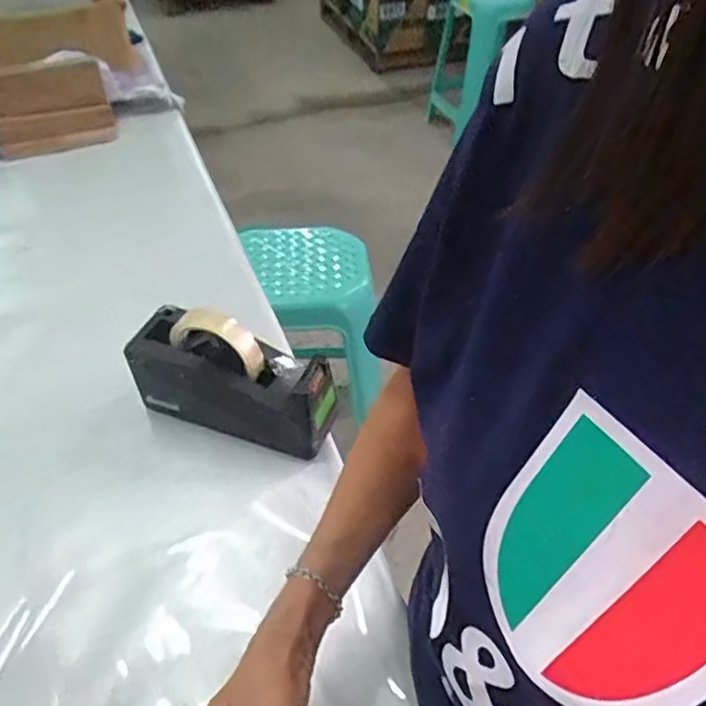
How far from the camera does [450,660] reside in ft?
1.078

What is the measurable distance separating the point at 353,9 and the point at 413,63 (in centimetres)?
30.8

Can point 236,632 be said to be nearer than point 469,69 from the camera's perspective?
Yes

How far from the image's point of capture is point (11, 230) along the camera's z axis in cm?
86.5

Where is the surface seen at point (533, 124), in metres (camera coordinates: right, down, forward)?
(0.072, -0.091, 0.245)

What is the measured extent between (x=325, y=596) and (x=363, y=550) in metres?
0.039

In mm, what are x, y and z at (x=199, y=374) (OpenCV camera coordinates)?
(-146, 20, 588)

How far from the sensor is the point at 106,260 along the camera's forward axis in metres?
1.034

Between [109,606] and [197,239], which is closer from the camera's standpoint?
[109,606]

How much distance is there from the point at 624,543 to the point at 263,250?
102.5cm

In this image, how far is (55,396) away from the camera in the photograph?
676 millimetres

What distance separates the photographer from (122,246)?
40.70 inches

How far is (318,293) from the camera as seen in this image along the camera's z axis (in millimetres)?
1144

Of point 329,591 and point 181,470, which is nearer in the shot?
point 329,591

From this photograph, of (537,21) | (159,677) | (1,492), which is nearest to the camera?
(537,21)

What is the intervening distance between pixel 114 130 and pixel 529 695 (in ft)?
3.301

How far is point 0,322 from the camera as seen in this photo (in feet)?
2.524

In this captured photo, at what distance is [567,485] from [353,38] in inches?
94.09

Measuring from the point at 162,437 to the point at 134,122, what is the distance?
2.069 feet

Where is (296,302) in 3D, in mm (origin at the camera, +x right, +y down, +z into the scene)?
(-103, -91, 1125)

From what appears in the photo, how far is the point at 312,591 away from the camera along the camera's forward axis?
0.388 m

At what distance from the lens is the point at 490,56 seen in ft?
6.330

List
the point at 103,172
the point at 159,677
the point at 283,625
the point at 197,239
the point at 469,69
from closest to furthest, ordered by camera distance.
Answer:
the point at 283,625 → the point at 159,677 → the point at 103,172 → the point at 197,239 → the point at 469,69
